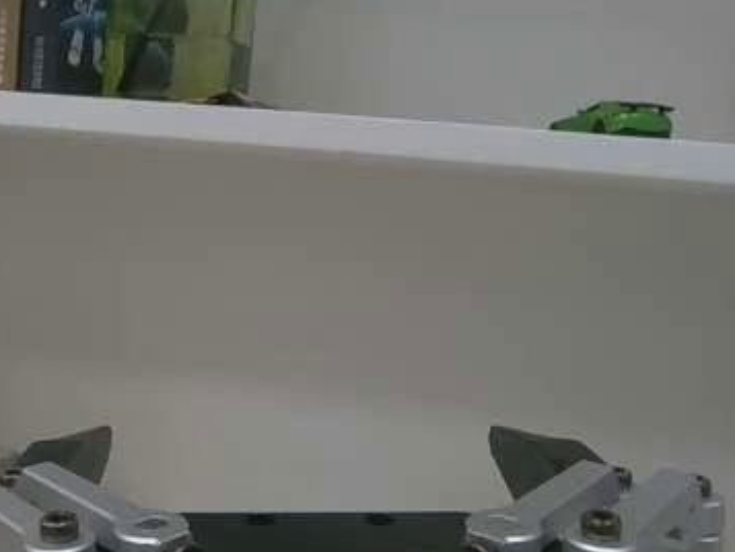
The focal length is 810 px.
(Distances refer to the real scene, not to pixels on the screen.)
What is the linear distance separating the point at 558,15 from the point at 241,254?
298mm

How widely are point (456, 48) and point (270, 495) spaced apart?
382mm

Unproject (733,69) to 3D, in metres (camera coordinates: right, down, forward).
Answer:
(0.257, -0.147, 0.608)

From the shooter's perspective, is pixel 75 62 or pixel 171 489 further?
pixel 171 489

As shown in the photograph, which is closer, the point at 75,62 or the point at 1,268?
the point at 75,62

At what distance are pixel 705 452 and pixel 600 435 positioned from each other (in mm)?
75

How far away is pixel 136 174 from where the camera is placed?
64.1cm

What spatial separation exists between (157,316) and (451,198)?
0.254 m

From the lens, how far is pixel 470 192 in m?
0.628

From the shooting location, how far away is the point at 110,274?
0.651 m

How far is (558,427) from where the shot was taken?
0.643m

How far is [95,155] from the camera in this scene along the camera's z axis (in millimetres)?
642

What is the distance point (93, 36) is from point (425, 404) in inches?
14.44

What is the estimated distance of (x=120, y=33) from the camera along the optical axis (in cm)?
50.8

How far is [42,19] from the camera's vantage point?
0.448 m

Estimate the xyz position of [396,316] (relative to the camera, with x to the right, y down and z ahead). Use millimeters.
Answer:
(21, 31, 641)

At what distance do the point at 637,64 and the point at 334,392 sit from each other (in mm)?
332

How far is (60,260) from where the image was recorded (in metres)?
0.652

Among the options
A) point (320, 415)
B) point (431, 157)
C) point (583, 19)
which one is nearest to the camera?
point (431, 157)

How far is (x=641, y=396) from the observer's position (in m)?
0.636

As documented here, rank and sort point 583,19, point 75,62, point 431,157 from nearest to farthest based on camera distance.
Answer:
point 431,157 → point 75,62 → point 583,19

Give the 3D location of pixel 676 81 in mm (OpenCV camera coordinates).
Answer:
(220, -140, 611)
